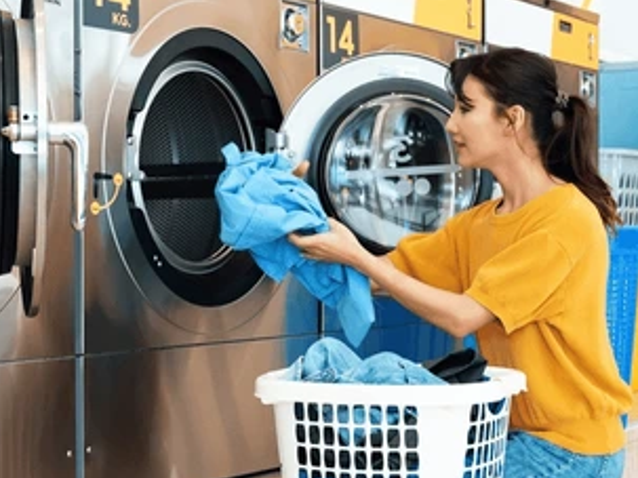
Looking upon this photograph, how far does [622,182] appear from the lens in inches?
186

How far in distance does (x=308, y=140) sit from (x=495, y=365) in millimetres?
735

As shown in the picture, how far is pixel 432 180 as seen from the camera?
359 cm

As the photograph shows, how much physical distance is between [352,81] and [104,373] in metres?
0.97

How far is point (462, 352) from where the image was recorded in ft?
8.10

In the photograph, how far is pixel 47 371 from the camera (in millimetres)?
2552

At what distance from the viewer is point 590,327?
2600mm

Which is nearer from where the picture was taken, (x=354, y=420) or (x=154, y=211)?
(x=354, y=420)

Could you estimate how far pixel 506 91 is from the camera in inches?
105

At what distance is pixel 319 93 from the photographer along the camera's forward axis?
10.3 ft

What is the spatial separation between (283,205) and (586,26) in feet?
7.98

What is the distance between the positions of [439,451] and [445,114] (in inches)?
56.7

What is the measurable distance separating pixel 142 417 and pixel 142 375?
8 cm

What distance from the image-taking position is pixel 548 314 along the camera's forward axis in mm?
2563

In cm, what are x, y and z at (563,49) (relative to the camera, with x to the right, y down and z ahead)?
(77, -60, 443)

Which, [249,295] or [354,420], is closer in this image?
[354,420]

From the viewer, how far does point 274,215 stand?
2426 millimetres

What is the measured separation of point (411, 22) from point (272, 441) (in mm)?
1170

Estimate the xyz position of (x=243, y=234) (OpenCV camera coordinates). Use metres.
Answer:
(-0.13, -0.01, 2.46)

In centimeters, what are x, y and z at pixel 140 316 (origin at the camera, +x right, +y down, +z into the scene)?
(-35, 15, 274)

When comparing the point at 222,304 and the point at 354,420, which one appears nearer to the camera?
the point at 354,420
